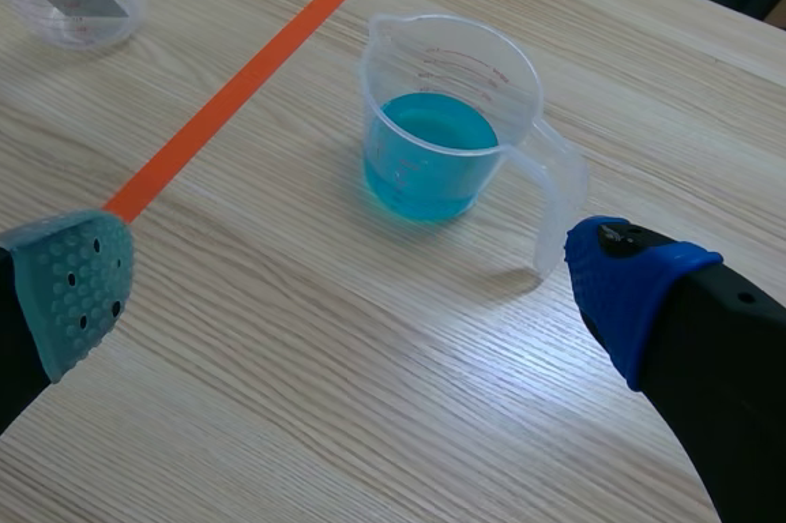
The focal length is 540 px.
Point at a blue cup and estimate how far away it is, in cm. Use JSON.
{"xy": [452, 117], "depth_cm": 33.1}
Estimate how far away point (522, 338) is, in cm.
29.4
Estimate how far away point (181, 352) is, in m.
0.269
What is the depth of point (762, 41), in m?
0.448
